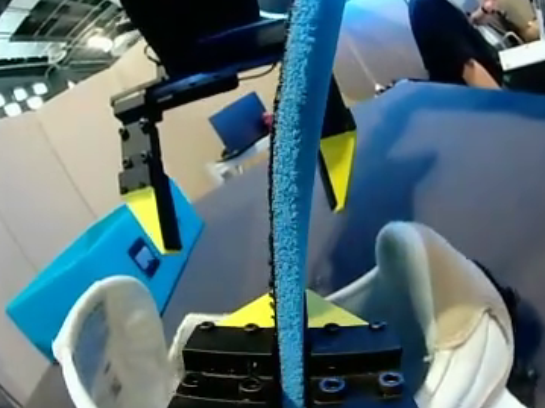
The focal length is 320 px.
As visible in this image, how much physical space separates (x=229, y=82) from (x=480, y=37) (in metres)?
1.300

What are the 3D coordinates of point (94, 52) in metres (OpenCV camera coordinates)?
(-3.747, -2.999, 5.363)

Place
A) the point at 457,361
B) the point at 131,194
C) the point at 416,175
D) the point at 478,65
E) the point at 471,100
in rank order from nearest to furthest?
the point at 457,361 → the point at 131,194 → the point at 416,175 → the point at 471,100 → the point at 478,65

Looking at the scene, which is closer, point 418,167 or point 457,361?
point 457,361

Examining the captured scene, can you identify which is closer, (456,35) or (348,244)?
(348,244)

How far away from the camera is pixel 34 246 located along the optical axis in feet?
5.412

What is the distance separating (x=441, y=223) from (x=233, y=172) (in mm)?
1621

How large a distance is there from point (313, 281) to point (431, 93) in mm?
552

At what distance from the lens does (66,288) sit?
369mm

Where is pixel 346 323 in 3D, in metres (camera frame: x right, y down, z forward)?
(0.022, 0.037, 0.091)

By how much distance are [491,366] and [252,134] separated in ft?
5.769

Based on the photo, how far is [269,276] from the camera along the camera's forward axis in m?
0.375

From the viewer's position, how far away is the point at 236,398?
0.067 m

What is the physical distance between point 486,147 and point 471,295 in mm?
323

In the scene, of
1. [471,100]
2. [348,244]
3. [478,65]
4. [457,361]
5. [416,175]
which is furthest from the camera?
[478,65]

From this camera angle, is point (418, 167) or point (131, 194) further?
point (418, 167)

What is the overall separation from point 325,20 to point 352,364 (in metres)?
0.079

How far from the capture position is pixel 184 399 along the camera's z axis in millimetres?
63

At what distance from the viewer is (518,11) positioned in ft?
3.700

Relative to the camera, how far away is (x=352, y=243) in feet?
1.107

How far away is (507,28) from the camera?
45.89 inches

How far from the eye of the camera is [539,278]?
15.5 cm

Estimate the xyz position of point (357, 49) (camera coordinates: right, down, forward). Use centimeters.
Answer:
(53.5, -97.7, 181.9)
